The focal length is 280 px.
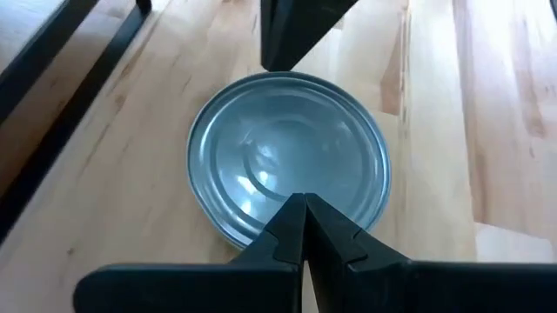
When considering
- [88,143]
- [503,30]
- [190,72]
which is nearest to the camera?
[88,143]

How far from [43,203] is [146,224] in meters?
0.044

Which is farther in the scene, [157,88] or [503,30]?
[503,30]

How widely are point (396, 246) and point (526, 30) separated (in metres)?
0.191

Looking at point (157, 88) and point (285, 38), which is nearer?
point (285, 38)

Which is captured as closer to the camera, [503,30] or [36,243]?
[36,243]

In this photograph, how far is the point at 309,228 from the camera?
0.087 m

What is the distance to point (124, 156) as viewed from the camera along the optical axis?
12.8cm

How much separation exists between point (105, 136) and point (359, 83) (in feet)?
0.440

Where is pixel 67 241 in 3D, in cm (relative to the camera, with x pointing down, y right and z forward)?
(3.3, -8.5, 11.2)

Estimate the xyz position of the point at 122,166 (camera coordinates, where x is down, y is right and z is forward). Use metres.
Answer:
(0.003, -0.071, 0.126)

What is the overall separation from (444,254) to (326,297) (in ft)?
0.271

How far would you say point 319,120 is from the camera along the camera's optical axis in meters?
0.117

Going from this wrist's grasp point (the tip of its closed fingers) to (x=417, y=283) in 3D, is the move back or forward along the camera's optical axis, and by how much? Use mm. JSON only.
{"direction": "back", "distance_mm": 75}

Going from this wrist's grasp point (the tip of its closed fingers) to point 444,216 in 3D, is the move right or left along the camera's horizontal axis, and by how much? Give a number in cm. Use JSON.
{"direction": "right", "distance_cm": 6.9}

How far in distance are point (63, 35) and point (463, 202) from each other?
223mm

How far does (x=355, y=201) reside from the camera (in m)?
0.109

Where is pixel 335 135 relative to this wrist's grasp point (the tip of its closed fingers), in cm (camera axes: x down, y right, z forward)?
(-2.9, 1.2, 0.6)

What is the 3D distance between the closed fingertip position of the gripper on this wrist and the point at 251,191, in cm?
2.2

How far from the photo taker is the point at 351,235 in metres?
0.071

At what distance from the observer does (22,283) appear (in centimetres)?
10.5

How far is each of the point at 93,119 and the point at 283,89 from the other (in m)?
0.092

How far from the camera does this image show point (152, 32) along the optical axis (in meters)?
0.157

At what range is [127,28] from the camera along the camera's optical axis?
155 mm

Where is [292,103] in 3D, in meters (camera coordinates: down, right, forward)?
(-0.023, 0.005, 0.117)

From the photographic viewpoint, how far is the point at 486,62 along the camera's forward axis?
18.0 cm

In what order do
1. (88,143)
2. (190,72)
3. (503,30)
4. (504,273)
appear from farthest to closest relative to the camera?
(503,30), (190,72), (88,143), (504,273)
